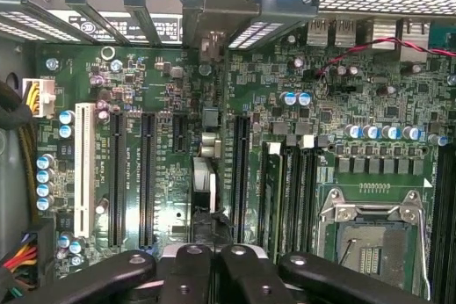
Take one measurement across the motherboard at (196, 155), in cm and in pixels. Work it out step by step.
Actual span ~ 27.4 cm
Opposite edges: (39, 147), (436, 168)
Apparent span = sqrt((436 - 39)**2 + (168 - 147)**2) = 398 px
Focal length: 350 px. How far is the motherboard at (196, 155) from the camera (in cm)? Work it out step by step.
Depth = focal length * actual span / apparent span = 350 * 27.4 / 398 = 24.1 cm
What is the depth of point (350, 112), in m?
0.235
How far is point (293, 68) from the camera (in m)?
0.232
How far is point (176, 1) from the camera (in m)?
0.123
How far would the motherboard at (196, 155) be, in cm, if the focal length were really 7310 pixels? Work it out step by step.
Depth = focal length * actual span / apparent span = 7310 * 27.4 / 398 = 503.3 cm
